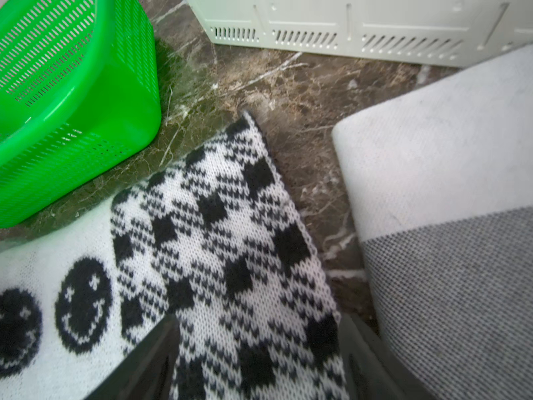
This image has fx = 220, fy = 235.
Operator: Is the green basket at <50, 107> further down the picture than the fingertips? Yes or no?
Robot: No.
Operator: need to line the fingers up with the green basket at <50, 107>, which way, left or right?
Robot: Confirmed: left.
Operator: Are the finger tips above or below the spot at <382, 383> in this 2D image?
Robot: The finger tips appear above the spot at <382, 383> in the 2D image.
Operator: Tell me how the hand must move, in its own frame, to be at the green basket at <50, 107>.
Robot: Go 14.3 cm left, 7.3 cm up and 10.1 cm forward.
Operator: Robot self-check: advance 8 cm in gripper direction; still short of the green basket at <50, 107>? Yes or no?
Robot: yes
